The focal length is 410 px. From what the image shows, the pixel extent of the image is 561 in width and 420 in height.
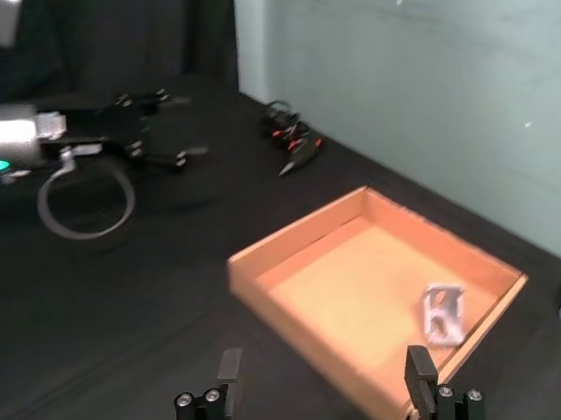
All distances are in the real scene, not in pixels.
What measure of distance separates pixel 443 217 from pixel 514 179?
1.076ft

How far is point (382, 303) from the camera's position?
38.9 centimetres

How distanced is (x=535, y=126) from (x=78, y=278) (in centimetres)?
72.9

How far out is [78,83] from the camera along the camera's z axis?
84.1 cm

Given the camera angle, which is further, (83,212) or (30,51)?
(30,51)

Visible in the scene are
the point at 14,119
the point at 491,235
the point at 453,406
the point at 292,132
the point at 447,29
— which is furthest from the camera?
the point at 447,29

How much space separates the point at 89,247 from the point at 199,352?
0.181 m

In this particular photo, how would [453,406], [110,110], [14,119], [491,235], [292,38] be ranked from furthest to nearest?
[292,38]
[491,235]
[110,110]
[14,119]
[453,406]

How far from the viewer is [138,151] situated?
389mm

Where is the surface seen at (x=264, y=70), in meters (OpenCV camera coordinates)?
(-0.047, -0.410, 1.195)

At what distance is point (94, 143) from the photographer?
0.385 m

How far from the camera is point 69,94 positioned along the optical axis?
0.804m

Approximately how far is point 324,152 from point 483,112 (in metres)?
0.340

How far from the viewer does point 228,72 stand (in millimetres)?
1058

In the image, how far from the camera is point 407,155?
90.9cm

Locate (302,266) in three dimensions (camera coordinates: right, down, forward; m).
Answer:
(0.023, 0.060, 0.424)

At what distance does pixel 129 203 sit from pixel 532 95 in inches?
25.93

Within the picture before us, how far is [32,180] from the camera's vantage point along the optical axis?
516mm

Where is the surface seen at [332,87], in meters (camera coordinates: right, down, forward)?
(0.131, -0.306, 1.012)

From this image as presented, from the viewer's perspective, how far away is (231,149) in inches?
24.60

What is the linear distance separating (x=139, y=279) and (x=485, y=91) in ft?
2.203

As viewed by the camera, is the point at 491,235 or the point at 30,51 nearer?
the point at 491,235
